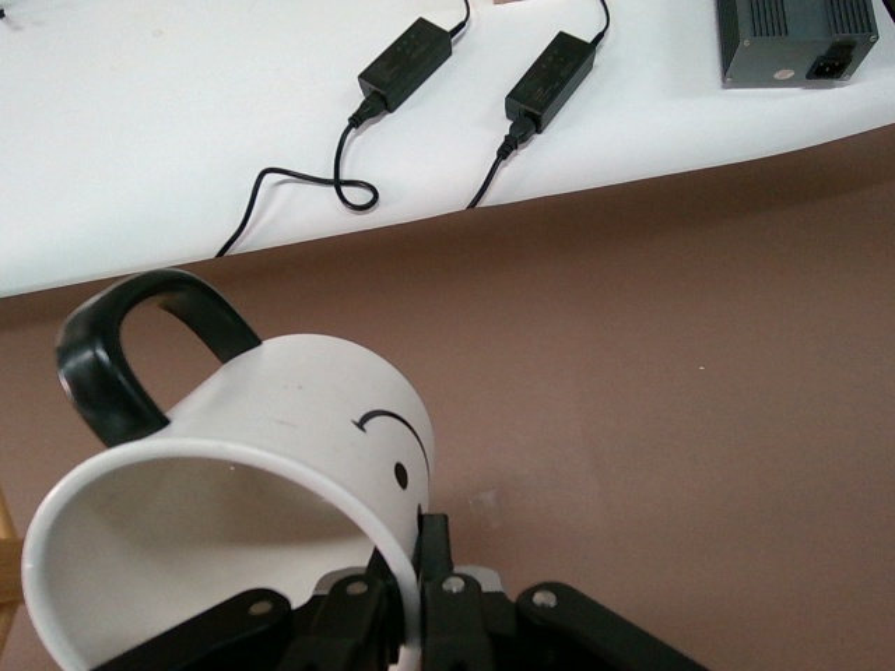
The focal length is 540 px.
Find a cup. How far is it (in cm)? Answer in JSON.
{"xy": [287, 469], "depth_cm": 11.8}
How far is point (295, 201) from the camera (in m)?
0.571
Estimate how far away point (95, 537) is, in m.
0.144
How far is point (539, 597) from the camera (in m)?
0.110
